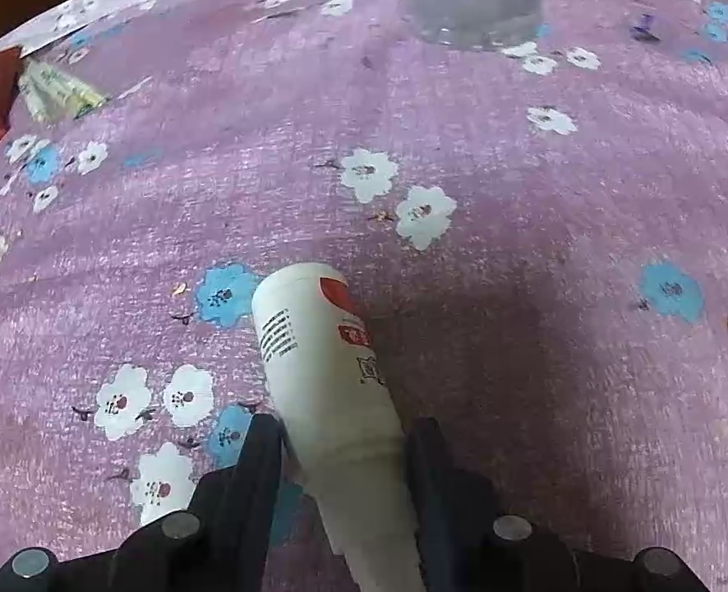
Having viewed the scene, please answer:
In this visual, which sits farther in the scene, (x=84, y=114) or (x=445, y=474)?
(x=84, y=114)

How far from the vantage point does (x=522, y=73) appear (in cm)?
22.2

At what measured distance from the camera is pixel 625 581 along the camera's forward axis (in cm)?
6.8

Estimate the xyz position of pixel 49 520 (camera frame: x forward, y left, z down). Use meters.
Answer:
(0.131, 0.103, 0.074)

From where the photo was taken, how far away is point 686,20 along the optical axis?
228mm

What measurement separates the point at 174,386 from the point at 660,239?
0.173 m

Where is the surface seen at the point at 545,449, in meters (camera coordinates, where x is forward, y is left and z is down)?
(0.125, -0.049, 0.041)

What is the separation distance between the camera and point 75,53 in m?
0.342

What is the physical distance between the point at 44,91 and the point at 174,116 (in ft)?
0.566

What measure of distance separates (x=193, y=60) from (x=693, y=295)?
0.971ft

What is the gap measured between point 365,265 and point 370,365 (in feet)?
0.171

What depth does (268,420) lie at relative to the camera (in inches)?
4.67

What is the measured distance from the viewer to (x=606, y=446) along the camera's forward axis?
12.1cm

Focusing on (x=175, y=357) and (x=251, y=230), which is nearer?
(x=175, y=357)

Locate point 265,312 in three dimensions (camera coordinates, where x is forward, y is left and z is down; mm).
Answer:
(136, 27, 5)

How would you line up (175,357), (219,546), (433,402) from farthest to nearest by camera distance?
(175,357) > (433,402) > (219,546)

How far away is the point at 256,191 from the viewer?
19.9 cm

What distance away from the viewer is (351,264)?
6.80 inches

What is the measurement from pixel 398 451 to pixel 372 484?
0.034 feet

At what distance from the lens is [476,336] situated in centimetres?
14.8

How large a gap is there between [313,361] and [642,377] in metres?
0.094

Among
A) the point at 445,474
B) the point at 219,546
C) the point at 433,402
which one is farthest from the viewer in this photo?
the point at 433,402
